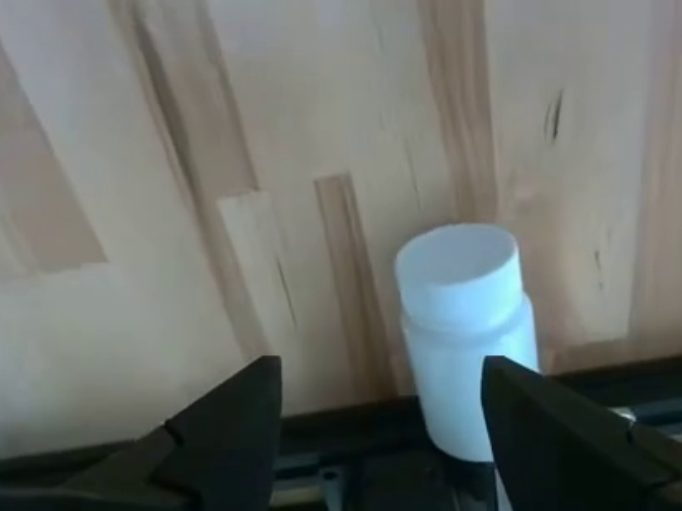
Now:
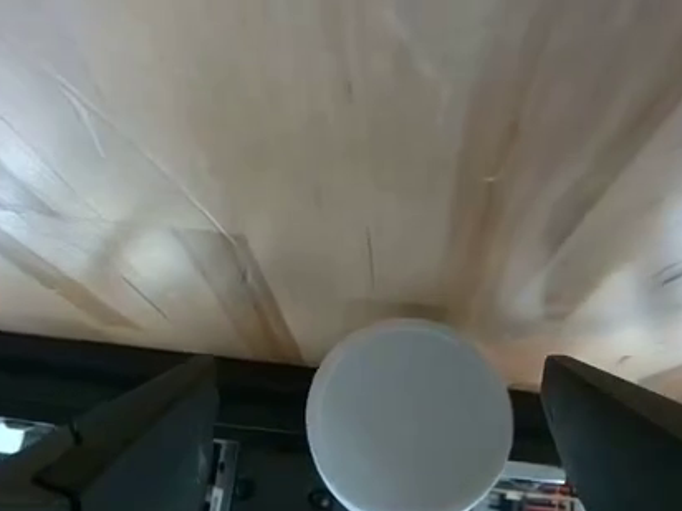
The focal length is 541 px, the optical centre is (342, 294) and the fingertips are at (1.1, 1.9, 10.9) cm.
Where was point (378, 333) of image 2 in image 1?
[418, 240]
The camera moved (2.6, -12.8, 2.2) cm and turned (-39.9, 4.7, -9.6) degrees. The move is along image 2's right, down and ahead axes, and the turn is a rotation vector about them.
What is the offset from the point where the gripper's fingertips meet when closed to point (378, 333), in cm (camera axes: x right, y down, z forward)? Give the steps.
Same point in image 1: (418, 240)
Lens distortion: small
With the camera's turn undone = (418, 240) rotated by (39.9, -4.7, 9.6) degrees = (445, -233)
Parallax in y = -233 - 333 = -566 px
Pixels from centre = -233 - 294 = -527 px
Depth = (focal length * move down - pixels from centre * move ahead) / parallax = (541 * (-12.8) - (-527) * 2.2) / (-566) = (-6924.8 - (-1159.4)) / (-566) = -5765.4 / (-566) = 10.2 cm
Right of the camera = (x - centre x) * depth / focal length = (378 - 342) * 10.2 / 541 = 0.7 cm
Down from the camera = (y - centre y) * depth / focal length = (333 - 294) * 10.2 / 541 = 0.7 cm
From the fingertips = (right, down, depth) - fingertips = (0.7, 0.7, 10.2) - (1.1, 1.9, 10.9) = (-0.4, -1.2, -0.7) cm
Between the fingers? maybe
